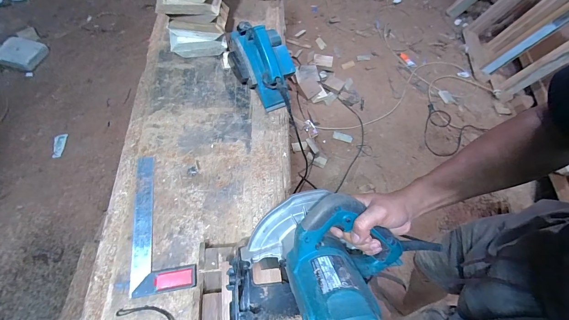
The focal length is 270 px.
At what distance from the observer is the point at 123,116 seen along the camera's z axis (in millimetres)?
1654

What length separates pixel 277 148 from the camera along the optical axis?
0.70 m

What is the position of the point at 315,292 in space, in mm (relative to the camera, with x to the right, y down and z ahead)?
(39, 165, 330)

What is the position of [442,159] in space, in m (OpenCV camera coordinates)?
(0.949, -0.001, 1.588)

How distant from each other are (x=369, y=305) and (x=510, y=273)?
1.038 feet

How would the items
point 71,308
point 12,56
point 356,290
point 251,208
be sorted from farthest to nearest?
1. point 12,56
2. point 71,308
3. point 251,208
4. point 356,290

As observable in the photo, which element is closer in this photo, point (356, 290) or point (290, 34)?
point (356, 290)

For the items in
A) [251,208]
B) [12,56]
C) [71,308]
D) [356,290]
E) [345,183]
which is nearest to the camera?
[356,290]

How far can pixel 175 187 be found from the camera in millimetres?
622

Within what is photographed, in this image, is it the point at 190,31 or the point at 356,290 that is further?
the point at 190,31

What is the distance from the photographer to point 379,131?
1578 mm

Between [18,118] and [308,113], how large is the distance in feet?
5.61

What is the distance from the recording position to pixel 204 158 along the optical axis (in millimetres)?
661

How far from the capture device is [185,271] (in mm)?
549

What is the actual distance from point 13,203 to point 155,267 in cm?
135.9

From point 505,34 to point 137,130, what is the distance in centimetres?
268.4

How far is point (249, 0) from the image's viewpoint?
0.89 m

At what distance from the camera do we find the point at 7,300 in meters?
1.18

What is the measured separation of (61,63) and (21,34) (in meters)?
0.62

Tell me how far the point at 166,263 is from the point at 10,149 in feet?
5.52

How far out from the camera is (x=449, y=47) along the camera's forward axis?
7.251ft

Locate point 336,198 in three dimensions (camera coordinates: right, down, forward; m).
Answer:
(0.075, 0.055, 0.379)

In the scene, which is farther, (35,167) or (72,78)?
(72,78)
